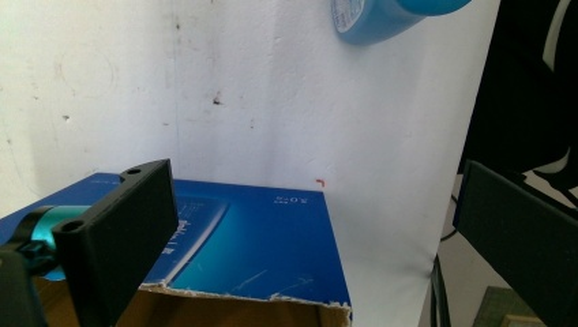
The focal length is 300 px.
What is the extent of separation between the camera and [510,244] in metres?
0.078

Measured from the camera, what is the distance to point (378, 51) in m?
0.279

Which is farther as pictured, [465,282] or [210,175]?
[465,282]

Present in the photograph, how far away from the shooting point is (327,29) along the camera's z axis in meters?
0.273

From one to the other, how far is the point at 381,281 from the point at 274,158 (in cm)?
19.9

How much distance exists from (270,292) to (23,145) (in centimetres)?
31.3

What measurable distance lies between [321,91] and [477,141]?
0.250m

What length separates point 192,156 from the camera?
309 mm

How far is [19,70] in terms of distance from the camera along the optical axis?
284mm

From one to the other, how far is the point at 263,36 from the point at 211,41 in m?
0.049

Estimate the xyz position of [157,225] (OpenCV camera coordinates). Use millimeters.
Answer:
(-38, 18, 86)

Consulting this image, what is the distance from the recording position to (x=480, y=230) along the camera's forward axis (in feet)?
0.293

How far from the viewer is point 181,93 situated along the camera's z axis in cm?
29.0

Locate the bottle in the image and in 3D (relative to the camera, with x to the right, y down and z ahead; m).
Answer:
(381,17), at (0.050, -0.079, 0.159)

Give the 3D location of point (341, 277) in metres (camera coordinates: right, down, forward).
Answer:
(0.033, 0.072, 0.187)

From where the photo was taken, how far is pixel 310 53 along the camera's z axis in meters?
0.279

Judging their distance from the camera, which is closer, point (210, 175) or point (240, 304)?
point (240, 304)

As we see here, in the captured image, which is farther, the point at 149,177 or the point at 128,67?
the point at 128,67
